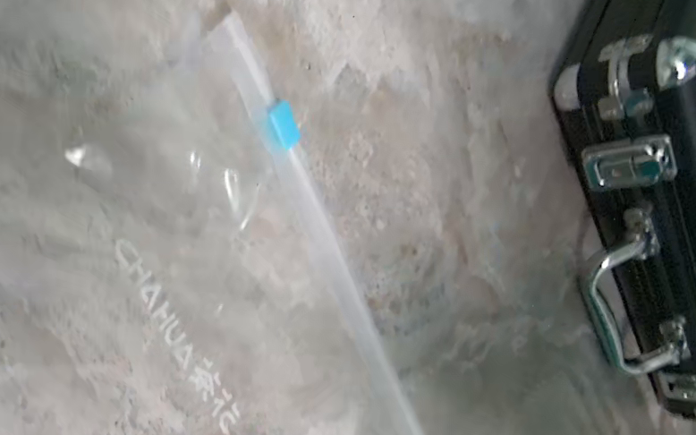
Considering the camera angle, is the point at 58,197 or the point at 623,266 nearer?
the point at 58,197

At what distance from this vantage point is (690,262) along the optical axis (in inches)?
16.63

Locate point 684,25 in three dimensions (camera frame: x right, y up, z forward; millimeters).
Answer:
(153, 81, 362)

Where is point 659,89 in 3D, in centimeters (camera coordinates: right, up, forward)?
(14.4, 5.3, 35.9)

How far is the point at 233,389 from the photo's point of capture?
20.1cm

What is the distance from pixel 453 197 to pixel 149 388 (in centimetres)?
18.3

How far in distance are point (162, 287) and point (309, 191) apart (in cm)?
7.5

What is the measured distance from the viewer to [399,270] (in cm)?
27.8

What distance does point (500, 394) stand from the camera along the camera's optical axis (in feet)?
1.12

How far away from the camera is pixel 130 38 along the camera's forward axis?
18.0 centimetres

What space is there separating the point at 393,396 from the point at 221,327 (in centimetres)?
10.2

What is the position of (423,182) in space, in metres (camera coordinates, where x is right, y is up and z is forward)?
(0.030, 0.013, 0.294)

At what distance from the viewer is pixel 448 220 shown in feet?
1.01

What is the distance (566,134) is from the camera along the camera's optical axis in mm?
396

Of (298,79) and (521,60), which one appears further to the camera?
(521,60)

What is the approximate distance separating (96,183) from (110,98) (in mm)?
24

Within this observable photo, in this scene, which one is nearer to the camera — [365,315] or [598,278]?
[365,315]

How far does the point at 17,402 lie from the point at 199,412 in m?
0.06

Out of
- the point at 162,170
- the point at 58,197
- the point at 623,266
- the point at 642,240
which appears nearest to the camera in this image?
the point at 58,197

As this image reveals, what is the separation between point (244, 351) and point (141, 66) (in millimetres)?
94

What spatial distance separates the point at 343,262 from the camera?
0.818ft

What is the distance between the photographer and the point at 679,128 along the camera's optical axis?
0.37 metres

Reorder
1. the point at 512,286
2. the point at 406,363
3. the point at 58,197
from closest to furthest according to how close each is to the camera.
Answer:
1. the point at 58,197
2. the point at 406,363
3. the point at 512,286
